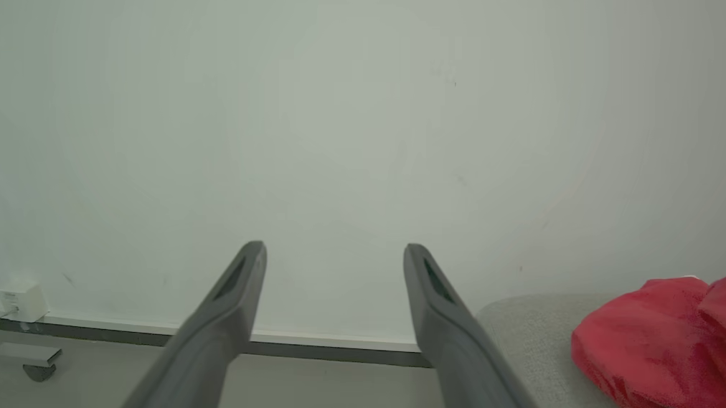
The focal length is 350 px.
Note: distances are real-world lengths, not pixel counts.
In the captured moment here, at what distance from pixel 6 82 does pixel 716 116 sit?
1298 mm

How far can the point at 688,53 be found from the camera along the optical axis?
1.829 feet

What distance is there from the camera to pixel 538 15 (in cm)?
56.0

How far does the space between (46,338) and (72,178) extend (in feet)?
1.547

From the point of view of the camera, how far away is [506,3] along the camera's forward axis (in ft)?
1.833

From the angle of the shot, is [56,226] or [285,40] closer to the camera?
[285,40]

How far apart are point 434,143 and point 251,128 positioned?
0.333 m

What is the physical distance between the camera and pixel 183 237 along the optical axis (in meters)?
0.728

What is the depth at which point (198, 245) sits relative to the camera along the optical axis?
0.730 m

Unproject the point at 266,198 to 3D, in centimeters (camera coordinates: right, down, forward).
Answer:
(-19.4, -1.1, 68.7)

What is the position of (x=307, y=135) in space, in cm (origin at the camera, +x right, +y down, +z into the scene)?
(-10.4, -12.4, 64.3)

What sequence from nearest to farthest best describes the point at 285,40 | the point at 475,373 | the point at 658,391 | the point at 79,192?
the point at 475,373
the point at 658,391
the point at 285,40
the point at 79,192

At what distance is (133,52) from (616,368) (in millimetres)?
813

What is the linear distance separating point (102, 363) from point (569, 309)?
3.187 ft

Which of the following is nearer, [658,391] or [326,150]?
[658,391]

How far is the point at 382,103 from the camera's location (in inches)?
24.31

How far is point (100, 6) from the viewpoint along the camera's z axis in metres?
0.599

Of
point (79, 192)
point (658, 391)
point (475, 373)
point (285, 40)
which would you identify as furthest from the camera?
point (79, 192)

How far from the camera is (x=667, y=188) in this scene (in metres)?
0.621

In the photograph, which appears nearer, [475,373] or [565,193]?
[475,373]

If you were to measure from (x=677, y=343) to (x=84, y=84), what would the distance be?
0.919m

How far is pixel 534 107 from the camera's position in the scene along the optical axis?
0.600 meters

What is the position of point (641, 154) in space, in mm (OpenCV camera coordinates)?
(463, -82, 608)
